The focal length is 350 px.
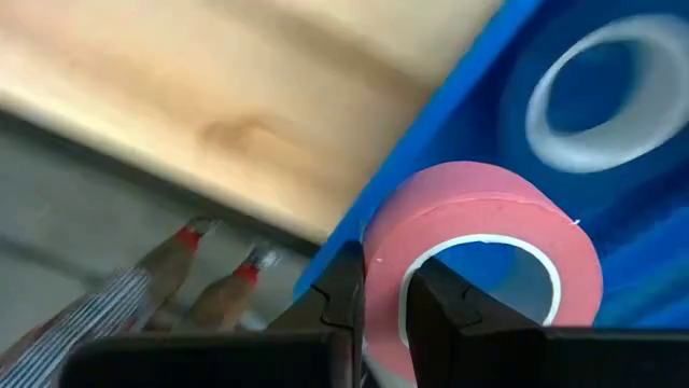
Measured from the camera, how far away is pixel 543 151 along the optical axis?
140 millimetres

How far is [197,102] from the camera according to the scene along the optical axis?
0.161m

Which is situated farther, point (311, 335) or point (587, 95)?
point (587, 95)

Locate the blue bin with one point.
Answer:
[657, 259]

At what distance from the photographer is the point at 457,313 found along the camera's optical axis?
0.063m

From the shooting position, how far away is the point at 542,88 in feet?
0.417

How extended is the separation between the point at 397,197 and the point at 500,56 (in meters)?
0.072

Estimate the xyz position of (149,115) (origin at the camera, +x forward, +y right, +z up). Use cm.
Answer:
(16.8, -10.0, 3.8)

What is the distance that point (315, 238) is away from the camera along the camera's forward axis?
0.643 ft

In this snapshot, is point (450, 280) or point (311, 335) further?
point (450, 280)

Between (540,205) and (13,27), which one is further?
(13,27)

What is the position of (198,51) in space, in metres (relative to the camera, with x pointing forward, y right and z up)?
(0.147, -0.066, 0.061)

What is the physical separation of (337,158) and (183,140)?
0.258 feet

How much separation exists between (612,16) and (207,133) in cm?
16.9

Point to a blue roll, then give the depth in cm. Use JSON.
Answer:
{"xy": [603, 92], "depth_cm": 12.7}

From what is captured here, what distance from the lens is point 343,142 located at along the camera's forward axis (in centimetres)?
16.2

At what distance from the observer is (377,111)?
5.95 inches

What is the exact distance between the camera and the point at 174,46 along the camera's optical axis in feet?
0.482

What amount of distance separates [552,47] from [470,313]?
0.104 metres
